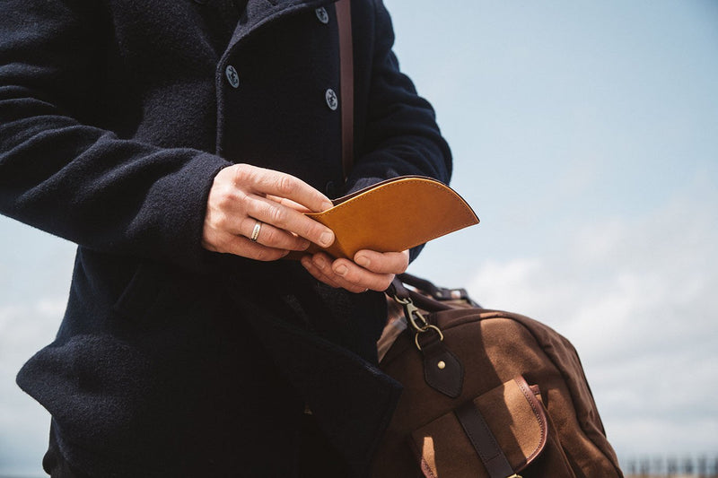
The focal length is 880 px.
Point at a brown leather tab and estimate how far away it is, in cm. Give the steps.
Pixel: (483, 441)
Edges: (462, 404), (505, 477)
Apparent size = √((505 - 462)² + (477 - 404)²) = 85 px
True size ≈ 8.7 cm
Depth = focal length · true size / apparent size = 880 · 8.7 / 85 = 90.1 cm
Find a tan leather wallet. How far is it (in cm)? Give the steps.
Pixel: (393, 217)
Edges: (287, 256), (465, 201)
Apparent size = √((465 - 287)² + (256 - 201)²) = 186 px
True size ≈ 15.8 cm
Depth = focal length · true size / apparent size = 880 · 15.8 / 186 = 74.8 cm
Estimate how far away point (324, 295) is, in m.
0.850
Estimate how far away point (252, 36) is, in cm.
82.0
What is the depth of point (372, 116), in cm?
107.4
